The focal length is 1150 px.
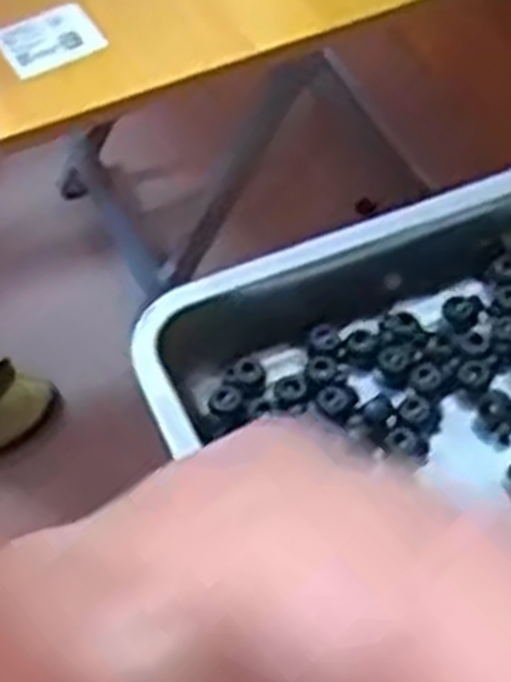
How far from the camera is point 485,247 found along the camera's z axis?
1.984 feet

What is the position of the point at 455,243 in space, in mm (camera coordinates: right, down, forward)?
(105, -51, 604)

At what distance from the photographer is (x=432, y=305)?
1.914ft

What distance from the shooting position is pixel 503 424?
55.0cm

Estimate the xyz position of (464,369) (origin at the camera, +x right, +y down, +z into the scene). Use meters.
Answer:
(0.103, 0.014, 0.567)

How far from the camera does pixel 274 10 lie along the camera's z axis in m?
0.82

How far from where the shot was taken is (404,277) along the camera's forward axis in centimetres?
60.5

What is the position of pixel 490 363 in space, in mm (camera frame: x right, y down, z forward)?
(116, 11, 569)

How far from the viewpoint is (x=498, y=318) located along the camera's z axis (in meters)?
0.58

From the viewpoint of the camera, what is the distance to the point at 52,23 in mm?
734

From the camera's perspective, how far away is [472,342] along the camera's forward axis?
22.54 inches

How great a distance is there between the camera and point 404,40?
3.267ft
